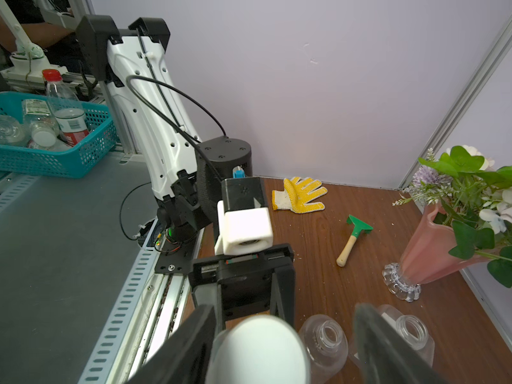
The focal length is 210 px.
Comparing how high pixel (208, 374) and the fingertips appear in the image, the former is lower.
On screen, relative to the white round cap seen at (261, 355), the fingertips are higher.
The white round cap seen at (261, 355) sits 15 millimeters from the gripper's fingertips.
